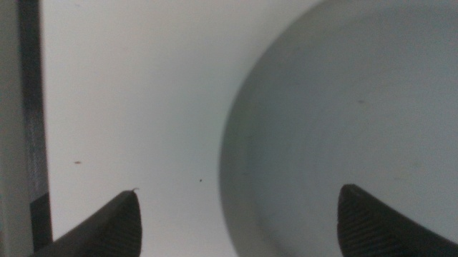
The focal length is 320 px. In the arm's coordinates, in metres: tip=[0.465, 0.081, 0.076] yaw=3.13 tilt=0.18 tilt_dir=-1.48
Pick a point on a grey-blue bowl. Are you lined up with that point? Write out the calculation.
Grey-blue bowl: pixel (343, 107)
Spot straight below the gripper: (238, 167)
Gap right in the image ≈ 0.054 m
Gap up in the image ≈ 0.032 m
Image right, in the arm's axes = (cos(yaw), sin(yaw)) = (cos(3.13), sin(3.13)) = (-1.000, 0.012)
Image up, in the arm's axes = (-sin(yaw), cos(yaw)) = (-0.012, -1.000)
Move = gap right × image right + gap up × image up = 0.054 × (-1.000, 0.012) + 0.032 × (-0.012, -1.000) = (-0.054, -0.031) m
New position = tip + move = (0.465, 0.081) + (-0.054, -0.031) = (0.411, 0.050) m
Length of the move = √((-0.054)² + (-0.031)²) = 0.062 m
Lined up (within 0.02 m)? 0.062 ≥ 0.02, so no
